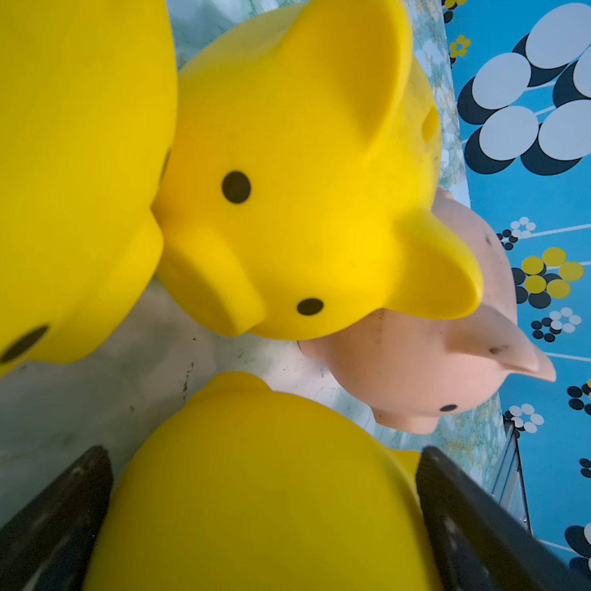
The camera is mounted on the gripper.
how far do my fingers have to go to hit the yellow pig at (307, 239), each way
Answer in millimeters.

13 millimeters to the right; 58 millimeters up; 18 millimeters forward.

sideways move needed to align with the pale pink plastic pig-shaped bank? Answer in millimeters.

70 millimeters to the right.

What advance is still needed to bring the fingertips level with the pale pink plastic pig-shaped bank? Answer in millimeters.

47 millimeters.

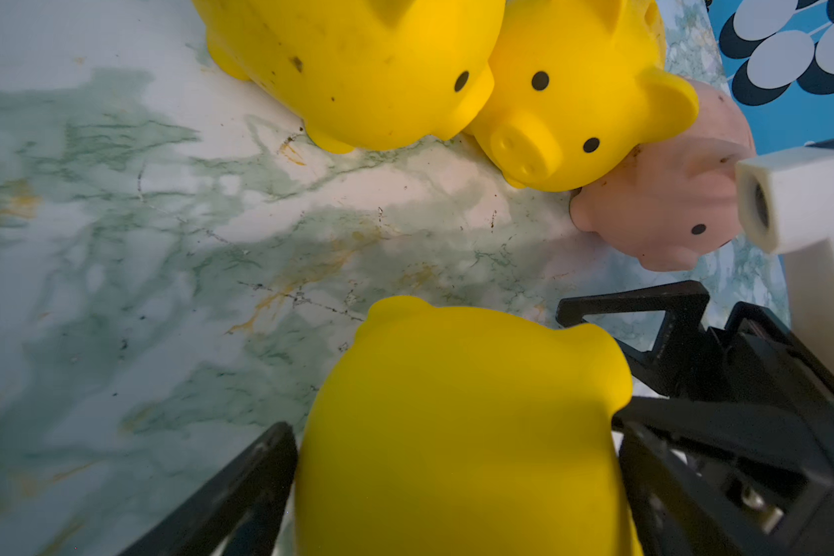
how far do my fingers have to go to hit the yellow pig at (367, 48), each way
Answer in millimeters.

25 millimeters to the left; 94 millimeters up; 53 millimeters forward.

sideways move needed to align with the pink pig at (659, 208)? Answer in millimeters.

123 millimeters to the right.

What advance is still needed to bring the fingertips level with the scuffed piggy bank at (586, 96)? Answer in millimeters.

101 millimeters.

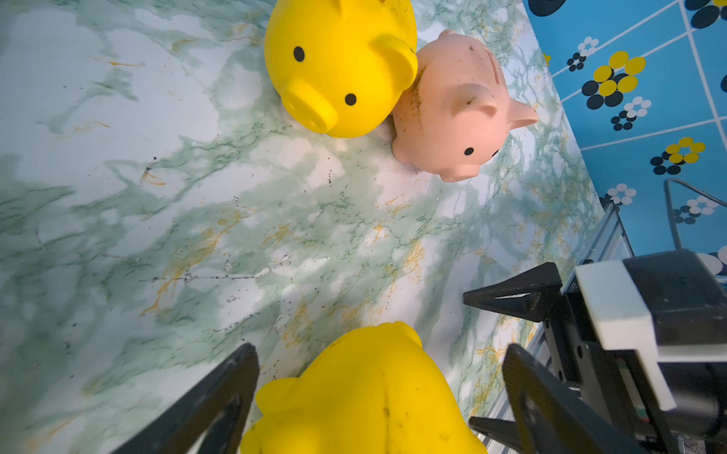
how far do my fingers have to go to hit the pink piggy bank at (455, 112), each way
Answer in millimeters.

61 millimeters to the right; 65 millimeters up; 143 millimeters forward.

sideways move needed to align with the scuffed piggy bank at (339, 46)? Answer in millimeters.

21 millimeters to the left.

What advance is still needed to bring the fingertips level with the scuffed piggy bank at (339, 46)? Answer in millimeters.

107 millimeters.

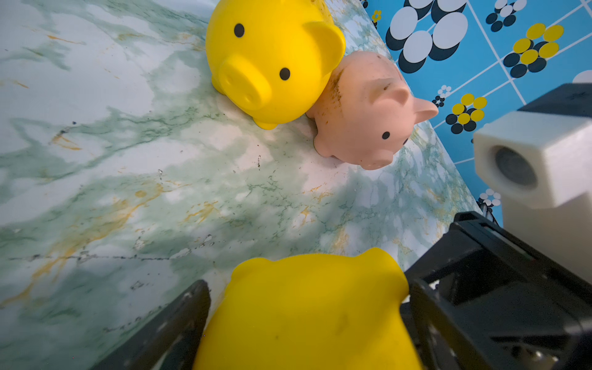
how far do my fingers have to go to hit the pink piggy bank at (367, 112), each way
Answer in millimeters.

54 millimeters to the right; 51 millimeters up; 126 millimeters forward.

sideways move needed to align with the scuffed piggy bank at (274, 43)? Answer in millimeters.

20 millimeters to the left.

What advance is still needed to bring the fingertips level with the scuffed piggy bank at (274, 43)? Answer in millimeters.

92 millimeters.

